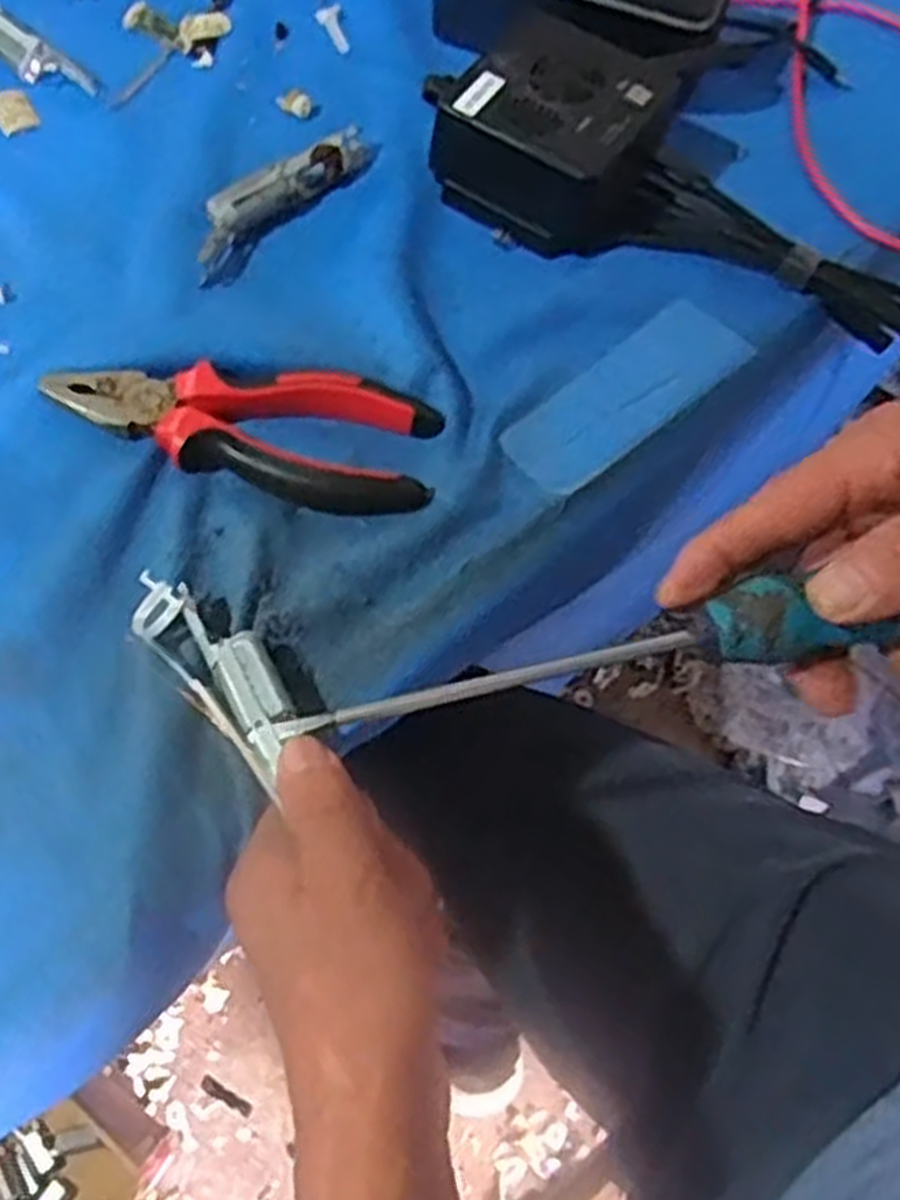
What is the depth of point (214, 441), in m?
0.414
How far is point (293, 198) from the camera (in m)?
0.464
